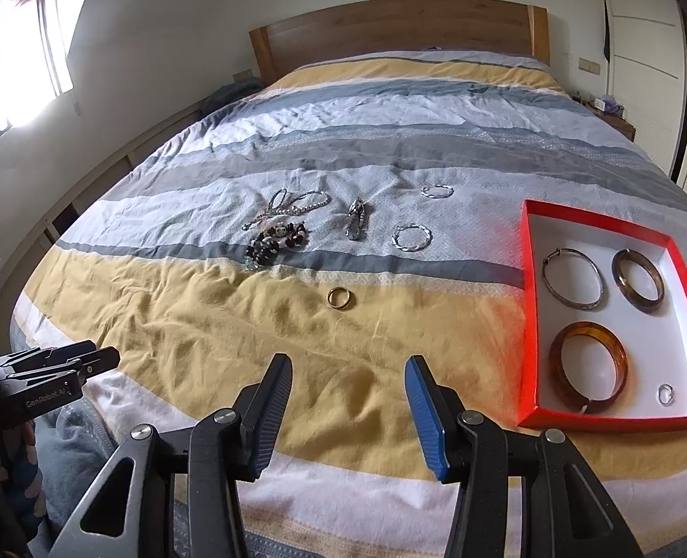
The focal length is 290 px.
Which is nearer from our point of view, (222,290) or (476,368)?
(476,368)

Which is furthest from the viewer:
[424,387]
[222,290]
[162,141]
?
[162,141]

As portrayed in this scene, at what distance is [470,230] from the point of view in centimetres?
27.1

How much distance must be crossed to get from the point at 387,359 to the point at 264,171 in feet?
1.342

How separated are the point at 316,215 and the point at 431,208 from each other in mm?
136

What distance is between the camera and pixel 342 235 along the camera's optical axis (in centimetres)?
30.7

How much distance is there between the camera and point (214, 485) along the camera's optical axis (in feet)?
0.152

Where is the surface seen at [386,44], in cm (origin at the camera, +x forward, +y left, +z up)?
(128.2, -24.0, 138.2)

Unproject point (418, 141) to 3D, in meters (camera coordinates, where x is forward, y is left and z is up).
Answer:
(0.457, -0.129, 0.241)

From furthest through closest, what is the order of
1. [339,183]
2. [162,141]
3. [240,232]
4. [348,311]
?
[162,141] > [339,183] > [240,232] > [348,311]

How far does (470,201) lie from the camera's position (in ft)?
0.998

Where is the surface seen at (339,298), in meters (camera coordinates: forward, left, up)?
(0.249, 0.004, -0.017)

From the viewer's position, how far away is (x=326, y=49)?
138.7 centimetres

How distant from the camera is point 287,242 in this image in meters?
0.306

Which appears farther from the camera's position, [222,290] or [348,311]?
[222,290]

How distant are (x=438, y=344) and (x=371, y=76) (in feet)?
4.334

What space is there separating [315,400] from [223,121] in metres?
1.271

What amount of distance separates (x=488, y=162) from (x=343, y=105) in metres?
0.579

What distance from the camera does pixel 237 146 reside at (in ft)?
2.149

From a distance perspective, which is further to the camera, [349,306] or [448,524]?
[349,306]

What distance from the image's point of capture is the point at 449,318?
211mm

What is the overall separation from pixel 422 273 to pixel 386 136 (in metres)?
0.368

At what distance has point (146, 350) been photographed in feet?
0.796
